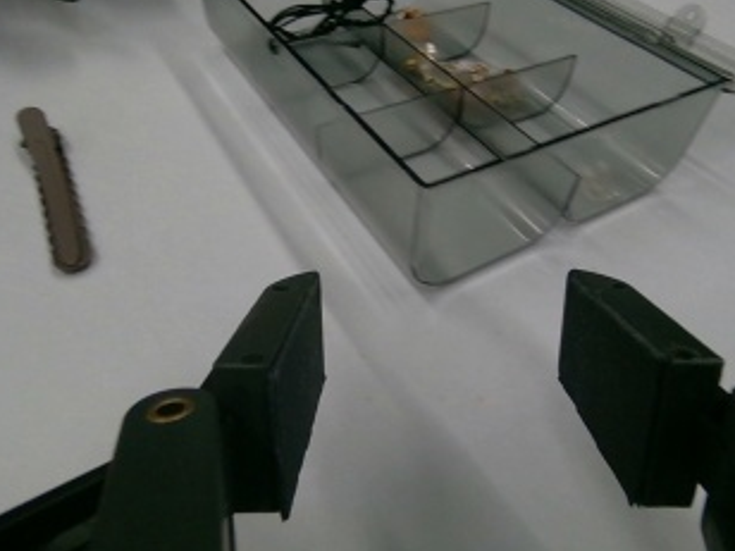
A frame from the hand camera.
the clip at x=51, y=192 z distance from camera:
18.3 cm
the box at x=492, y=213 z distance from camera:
14.5 cm
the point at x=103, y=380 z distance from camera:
14.1 cm
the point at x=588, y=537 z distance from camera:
11.5 cm
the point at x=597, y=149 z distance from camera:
15.0 cm
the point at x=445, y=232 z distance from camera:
14.0 cm
